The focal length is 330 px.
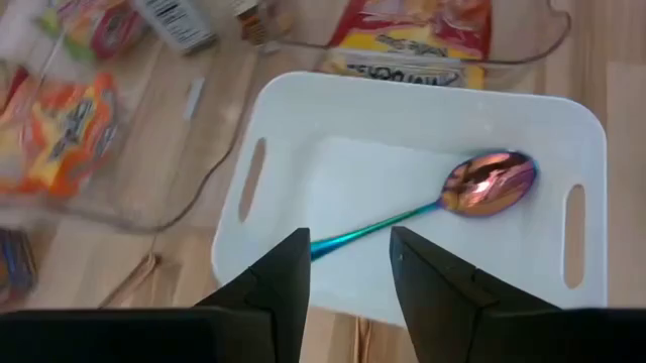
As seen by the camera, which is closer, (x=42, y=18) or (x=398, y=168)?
(x=398, y=168)

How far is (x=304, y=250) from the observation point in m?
0.086

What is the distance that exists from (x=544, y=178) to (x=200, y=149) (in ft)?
0.895

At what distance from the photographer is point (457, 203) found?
23.3 centimetres

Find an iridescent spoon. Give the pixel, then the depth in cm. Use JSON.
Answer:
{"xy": [455, 197], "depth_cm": 23.4}

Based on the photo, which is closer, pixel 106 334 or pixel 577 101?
pixel 106 334

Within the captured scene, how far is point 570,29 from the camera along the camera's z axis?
0.278 meters

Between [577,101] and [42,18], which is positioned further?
[42,18]

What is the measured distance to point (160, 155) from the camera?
300 mm

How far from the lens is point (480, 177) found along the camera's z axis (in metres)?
0.226

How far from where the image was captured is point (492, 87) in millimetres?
272

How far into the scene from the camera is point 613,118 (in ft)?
0.829

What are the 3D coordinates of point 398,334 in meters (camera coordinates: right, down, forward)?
(0.052, 0.106, 0.230)

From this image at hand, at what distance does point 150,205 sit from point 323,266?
16.4cm

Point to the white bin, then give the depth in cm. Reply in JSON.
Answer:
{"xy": [273, 111], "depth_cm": 22.3}

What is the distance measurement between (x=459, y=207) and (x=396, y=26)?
142 millimetres

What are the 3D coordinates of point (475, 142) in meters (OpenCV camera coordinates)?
(0.107, -0.030, 0.231)

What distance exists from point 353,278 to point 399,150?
10.7 centimetres

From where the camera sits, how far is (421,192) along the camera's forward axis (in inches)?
9.95
